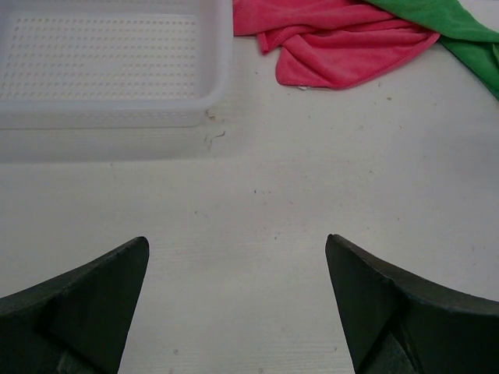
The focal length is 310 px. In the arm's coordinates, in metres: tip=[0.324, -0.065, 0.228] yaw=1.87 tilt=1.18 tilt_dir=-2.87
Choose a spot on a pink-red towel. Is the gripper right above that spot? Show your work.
Pink-red towel: at (338, 43)
Where the gripper would land: (234, 271)
Gap right in the image ≈ 0.151 m
Gap up in the image ≈ 0.329 m
Image right, in the arm's axes = (cos(yaw), sin(yaw)) = (cos(1.87), sin(1.87)) = (-0.295, 0.956)
Image up, in the arm's axes = (-sin(yaw), cos(yaw)) = (-0.956, -0.295)
Move = gap right · image right + gap up · image up = 0.151 · (-0.295, 0.956) + 0.329 · (-0.956, -0.295) = (-0.359, 0.047) m
Goal = tip + move = (0.324, -0.065) + (-0.359, 0.047) = (-0.035, -0.018) m
Distance to move = √((-0.359)² + 0.047²) = 0.362 m
Lined up (within 0.02 m)? 0.362 ≥ 0.02, so no
